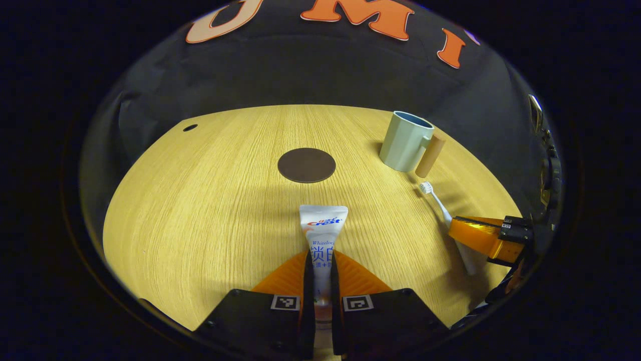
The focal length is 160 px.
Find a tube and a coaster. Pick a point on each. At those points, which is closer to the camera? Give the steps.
Tube: at (321, 236), depth ≈ 13.8 cm
Coaster: at (306, 165), depth ≈ 24.2 cm
Compare the depths: 13.8 < 24.2
Closer to the camera: tube
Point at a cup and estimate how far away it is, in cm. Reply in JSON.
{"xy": [404, 140], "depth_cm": 21.6}
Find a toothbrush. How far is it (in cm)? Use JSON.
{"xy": [436, 201], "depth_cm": 19.2}
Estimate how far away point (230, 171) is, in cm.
22.2
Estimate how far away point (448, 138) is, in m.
0.470
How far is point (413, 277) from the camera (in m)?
0.127
